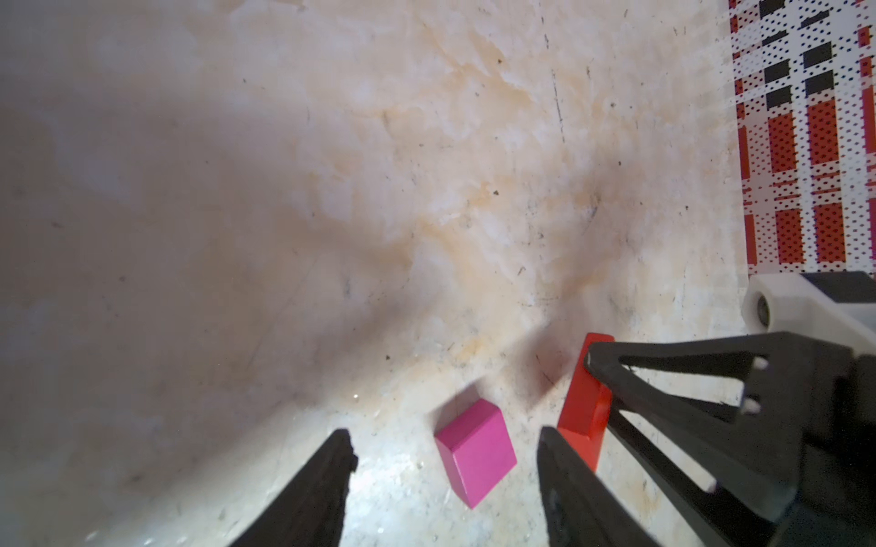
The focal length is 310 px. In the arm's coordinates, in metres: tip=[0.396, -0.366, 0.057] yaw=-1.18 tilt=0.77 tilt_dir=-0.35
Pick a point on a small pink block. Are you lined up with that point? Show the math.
Small pink block: pixel (476, 449)
Spot straight below the gripper: (387, 404)
Gap right in the picture ≈ 0.037 m
Gap up in the picture ≈ -0.022 m
Picture right, in the arm's axes = (cos(yaw), sin(yaw)) = (cos(-1.18), sin(-1.18)) = (0.381, -0.925)
Picture up, in the arm's axes = (-sin(yaw), cos(yaw)) = (0.925, 0.381)
Move = gap right · picture right + gap up · picture up = 0.037 · (0.381, -0.925) + (-0.022) · (0.925, 0.381) = (-0.006, -0.043) m
Goal = tip + move = (0.396, -0.366) + (-0.006, -0.043) = (0.390, -0.409) m
Distance to move = √((-0.006)² + (-0.043)²) = 0.043 m
Lined up (within 0.02 m)? 0.043 ≥ 0.02, so no
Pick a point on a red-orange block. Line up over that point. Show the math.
Red-orange block: pixel (582, 424)
Spot straight below the gripper: (387, 404)
Gap right in the picture ≈ 0.089 m
Gap up in the picture ≈ -0.017 m
Picture right, in the arm's axes = (cos(yaw), sin(yaw)) = (cos(-1.18), sin(-1.18)) = (0.381, -0.925)
Picture up, in the arm's axes = (-sin(yaw), cos(yaw)) = (0.925, 0.381)
Move = gap right · picture right + gap up · picture up = 0.089 · (0.381, -0.925) + (-0.017) · (0.925, 0.381) = (0.018, -0.089) m
Goal = tip + move = (0.396, -0.366) + (0.018, -0.089) = (0.414, -0.455) m
Distance to move = √(0.018² + (-0.089)²) = 0.091 m
Lined up already (within 0.02 m)? 0.091 ≥ 0.02, so no
